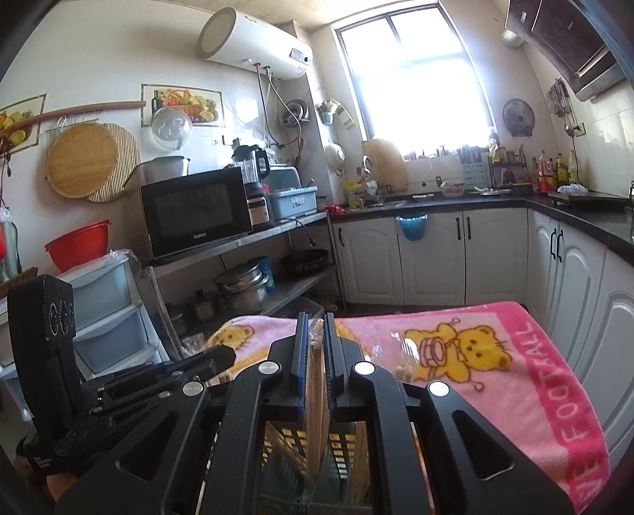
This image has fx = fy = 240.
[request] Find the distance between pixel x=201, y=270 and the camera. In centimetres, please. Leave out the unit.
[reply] 119.9
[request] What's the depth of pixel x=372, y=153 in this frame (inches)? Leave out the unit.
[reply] 70.6
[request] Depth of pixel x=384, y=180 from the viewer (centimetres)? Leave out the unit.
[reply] 180.0
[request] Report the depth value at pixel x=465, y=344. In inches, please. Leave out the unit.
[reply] 14.9
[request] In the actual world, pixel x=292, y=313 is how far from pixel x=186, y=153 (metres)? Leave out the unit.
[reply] 1.076
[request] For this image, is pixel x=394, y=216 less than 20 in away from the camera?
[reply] no
